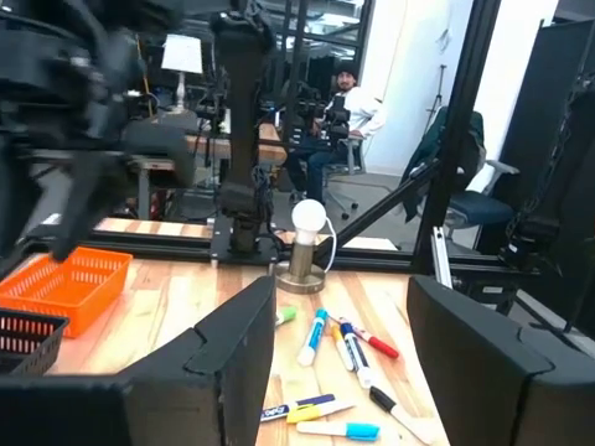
Query: Check whether point (x=360, y=165) lies at a greater depth than point (x=66, y=336).
Result: yes
Query: From where this photo was taken, how far away is point (x=179, y=280)?
Result: 67.3 cm
Query: Could you estimate how far point (x=298, y=347) is from the camera?
Result: 54.5 cm
